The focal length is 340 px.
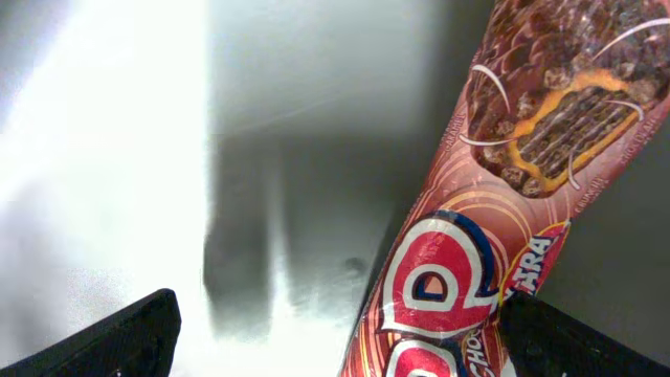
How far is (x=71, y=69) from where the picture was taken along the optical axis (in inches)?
3.96

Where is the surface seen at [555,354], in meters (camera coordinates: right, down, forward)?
(0.048, 0.036, 0.074)

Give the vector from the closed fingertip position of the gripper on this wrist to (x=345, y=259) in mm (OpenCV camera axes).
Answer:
(3, -13, 7)

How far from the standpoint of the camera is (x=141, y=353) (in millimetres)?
83

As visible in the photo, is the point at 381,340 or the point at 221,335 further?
the point at 221,335

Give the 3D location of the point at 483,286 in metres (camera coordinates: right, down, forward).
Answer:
(0.035, 0.023, 0.082)

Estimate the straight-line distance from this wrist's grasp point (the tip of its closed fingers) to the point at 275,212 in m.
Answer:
0.03

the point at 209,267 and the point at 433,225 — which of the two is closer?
the point at 433,225

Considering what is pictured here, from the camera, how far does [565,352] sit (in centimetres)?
7.1

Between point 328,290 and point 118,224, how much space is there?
0.232 feet

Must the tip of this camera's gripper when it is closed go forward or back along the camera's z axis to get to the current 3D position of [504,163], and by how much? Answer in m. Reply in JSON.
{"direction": "back", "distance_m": 0.018}

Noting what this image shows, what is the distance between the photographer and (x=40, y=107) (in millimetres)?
104

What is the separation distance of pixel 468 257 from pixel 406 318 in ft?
0.07

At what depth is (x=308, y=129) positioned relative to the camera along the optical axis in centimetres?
9.7

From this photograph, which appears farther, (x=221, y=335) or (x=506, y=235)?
(x=221, y=335)

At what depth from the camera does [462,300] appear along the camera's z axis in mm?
82

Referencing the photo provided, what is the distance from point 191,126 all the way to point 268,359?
78 mm

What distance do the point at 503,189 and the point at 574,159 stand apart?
1.6cm

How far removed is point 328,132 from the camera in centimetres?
9.6

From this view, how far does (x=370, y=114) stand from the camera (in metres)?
0.09

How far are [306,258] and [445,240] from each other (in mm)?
43

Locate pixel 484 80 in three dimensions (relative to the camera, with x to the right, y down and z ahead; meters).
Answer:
(0.034, -0.025, 0.079)

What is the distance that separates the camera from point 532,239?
8.0cm

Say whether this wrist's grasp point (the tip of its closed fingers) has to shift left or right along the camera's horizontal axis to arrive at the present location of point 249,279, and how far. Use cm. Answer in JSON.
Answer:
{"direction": "left", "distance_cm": 2.7}

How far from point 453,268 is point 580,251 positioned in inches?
1.57
